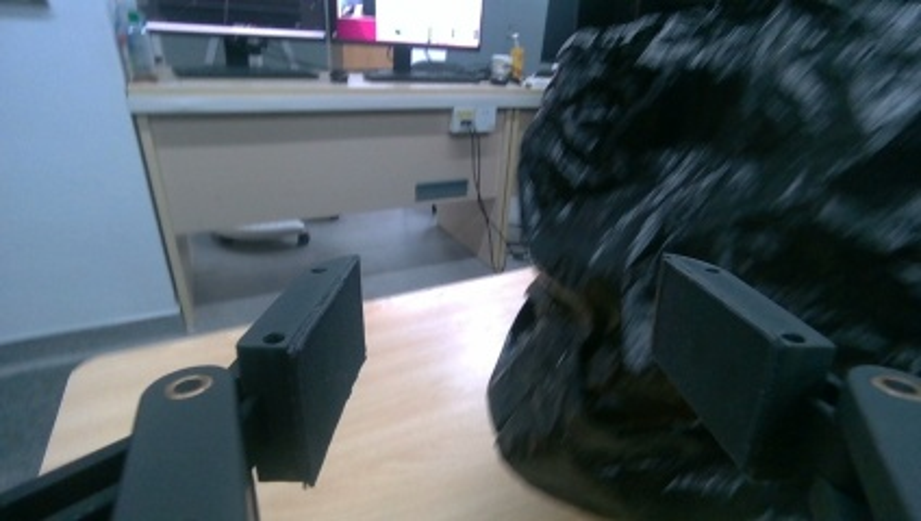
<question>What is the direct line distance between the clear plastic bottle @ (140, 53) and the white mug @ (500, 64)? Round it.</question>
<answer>128 cm</answer>
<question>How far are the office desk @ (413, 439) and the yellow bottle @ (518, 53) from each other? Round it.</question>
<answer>215 cm</answer>
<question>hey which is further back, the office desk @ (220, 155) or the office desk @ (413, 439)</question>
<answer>the office desk @ (220, 155)</answer>
